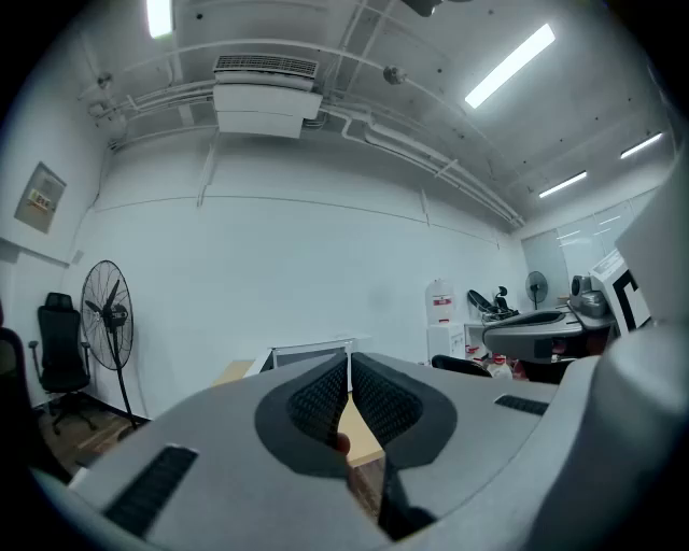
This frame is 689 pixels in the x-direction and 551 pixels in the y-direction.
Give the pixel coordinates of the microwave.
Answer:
[313, 352]

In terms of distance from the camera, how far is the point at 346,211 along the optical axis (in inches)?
61.48

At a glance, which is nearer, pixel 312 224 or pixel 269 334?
pixel 269 334

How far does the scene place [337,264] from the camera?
1419 mm

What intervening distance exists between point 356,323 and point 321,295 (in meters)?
0.396

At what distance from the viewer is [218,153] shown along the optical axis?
117.4cm

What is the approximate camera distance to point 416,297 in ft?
5.492

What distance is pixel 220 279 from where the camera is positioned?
1.049 m

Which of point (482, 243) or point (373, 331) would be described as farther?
point (482, 243)

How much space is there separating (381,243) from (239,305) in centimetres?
139.9

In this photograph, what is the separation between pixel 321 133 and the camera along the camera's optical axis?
5.358 feet

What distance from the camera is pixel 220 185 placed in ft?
3.763

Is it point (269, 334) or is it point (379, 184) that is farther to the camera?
point (379, 184)

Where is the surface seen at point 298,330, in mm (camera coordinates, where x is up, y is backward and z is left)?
(-436, -1199, 365)

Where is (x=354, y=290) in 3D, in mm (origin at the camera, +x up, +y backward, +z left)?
(-135, -1431, -79)

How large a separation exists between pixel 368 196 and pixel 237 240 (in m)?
1.399

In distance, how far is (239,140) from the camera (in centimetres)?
128.2

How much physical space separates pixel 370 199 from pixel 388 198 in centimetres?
26.1
